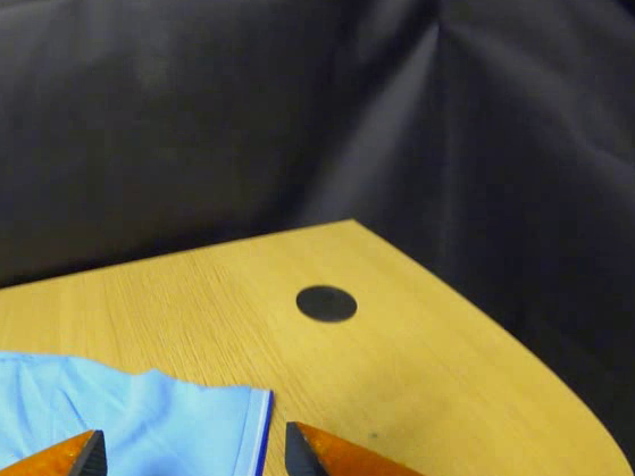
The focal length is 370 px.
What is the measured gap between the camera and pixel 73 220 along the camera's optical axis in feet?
0.941

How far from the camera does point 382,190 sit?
0.568 meters

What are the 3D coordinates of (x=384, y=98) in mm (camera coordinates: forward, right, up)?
(499, 114, 231)

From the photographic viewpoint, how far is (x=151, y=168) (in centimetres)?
32.0

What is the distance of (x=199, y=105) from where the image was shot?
323 millimetres

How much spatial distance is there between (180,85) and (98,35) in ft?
0.321

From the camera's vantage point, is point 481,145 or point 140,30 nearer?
point 140,30

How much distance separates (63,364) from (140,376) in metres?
0.061

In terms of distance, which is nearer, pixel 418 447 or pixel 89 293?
pixel 418 447

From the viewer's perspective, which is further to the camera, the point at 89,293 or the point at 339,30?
the point at 339,30

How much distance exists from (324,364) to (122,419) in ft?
0.456

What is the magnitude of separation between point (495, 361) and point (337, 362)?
0.453 feet

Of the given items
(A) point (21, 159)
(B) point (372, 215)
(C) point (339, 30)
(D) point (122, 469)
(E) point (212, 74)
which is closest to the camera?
(D) point (122, 469)

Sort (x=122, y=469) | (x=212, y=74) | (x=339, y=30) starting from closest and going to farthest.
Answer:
(x=122, y=469) < (x=212, y=74) < (x=339, y=30)

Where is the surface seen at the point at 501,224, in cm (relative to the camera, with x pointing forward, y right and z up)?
(60.3, 34.4, 3.7)

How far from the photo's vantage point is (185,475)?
142 mm

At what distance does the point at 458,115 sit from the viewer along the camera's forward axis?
1.915 feet

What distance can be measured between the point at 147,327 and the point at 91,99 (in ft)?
0.760

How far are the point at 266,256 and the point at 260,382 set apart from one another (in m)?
0.173

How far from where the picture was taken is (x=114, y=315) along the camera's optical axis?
24.7 centimetres

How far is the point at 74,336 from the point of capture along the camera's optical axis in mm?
217

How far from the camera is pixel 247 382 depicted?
21.0cm

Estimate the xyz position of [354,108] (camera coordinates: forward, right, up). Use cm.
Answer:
(47.0, 6.2, 19.8)
